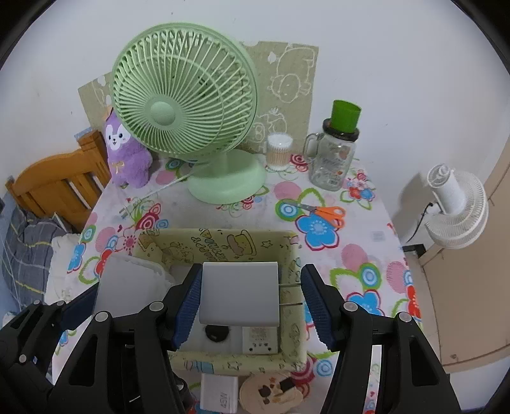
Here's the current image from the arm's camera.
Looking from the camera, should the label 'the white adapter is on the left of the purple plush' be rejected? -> yes
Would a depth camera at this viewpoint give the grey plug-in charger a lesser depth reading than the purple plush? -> yes
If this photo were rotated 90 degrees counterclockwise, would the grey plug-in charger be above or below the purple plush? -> above
